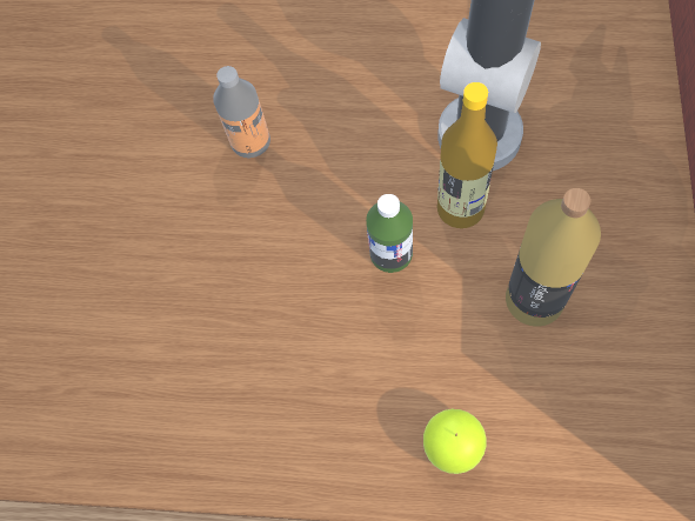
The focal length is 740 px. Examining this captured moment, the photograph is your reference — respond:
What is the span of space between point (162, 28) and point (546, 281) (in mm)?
861

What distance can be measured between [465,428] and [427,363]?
0.14 meters

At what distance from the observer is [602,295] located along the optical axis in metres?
1.10

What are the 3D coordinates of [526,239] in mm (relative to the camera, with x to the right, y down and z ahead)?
(221, -26, 912)

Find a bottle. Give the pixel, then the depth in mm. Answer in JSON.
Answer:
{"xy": [240, 114], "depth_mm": 1136}

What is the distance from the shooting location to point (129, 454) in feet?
3.48

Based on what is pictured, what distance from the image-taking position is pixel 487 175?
1.03 metres

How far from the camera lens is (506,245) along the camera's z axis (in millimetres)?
1146

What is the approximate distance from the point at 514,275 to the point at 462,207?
0.14 m

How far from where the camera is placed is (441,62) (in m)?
1.30

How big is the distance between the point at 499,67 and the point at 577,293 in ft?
1.17

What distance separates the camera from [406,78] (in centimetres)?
128.8

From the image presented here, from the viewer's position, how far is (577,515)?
38.61 inches

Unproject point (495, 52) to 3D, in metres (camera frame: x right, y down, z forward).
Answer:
(0.198, -0.278, 0.983)

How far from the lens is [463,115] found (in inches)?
36.91
